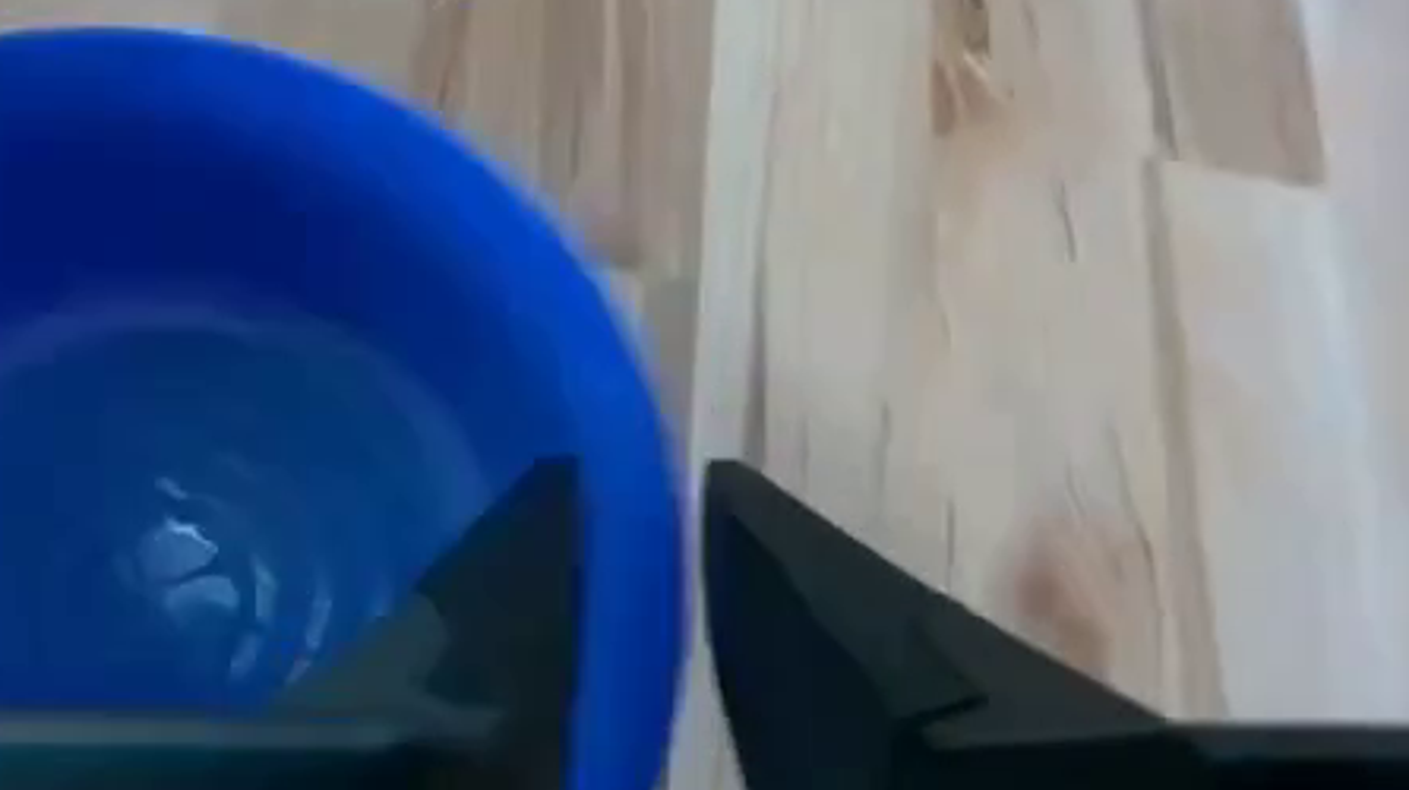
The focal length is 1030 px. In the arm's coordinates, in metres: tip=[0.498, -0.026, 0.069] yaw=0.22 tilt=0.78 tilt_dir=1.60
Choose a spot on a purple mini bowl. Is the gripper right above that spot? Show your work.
Purple mini bowl: pixel (90, 485)
Going straight down, the gripper lands at: (661, 513)
Gap right in the picture ~ -0.065 m
Gap up in the picture ~ 0.007 m
Picture right, in the arm's axes = (cos(yaw), sin(yaw)) = (cos(0.22), sin(0.22)) = (0.976, 0.218)
Picture up, in the arm's axes = (-sin(yaw), cos(yaw)) = (-0.218, 0.976)
Move = gap right * picture right + gap up * picture up = -0.065 * (0.976, 0.218) + 0.007 * (-0.218, 0.976) = (-0.065, -0.007) m
Goal = tip + move = (0.498, -0.026) + (-0.065, -0.007) = (0.433, -0.033) m
Distance to move = sqrt((-0.065)**2 + (-0.007)**2) = 0.065 m
Lined up (within 0.02 m)? 0.065 >= 0.02, so no
